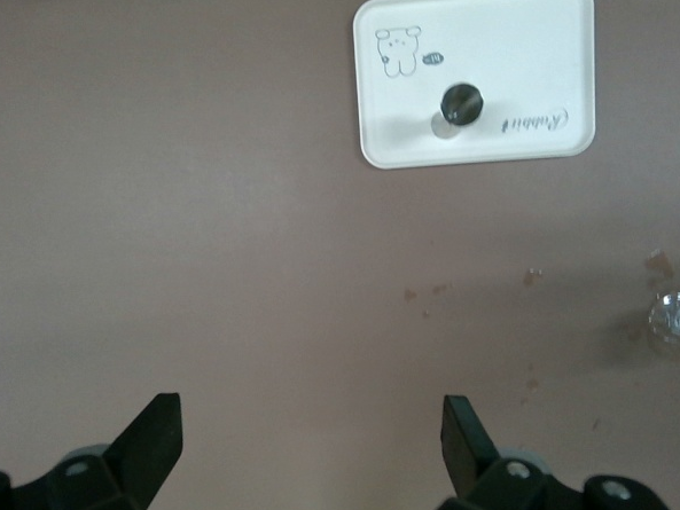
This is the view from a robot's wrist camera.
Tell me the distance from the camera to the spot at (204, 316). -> Around 652 mm.
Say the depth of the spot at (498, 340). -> Around 628 mm.
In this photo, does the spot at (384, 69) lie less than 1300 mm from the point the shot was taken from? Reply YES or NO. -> YES.
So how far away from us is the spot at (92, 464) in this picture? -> Around 107 mm.
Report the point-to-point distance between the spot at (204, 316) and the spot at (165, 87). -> Around 331 mm.
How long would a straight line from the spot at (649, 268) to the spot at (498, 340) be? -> Around 227 mm.
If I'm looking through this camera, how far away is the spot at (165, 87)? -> Around 620 mm.
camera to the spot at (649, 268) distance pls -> Around 604 mm.
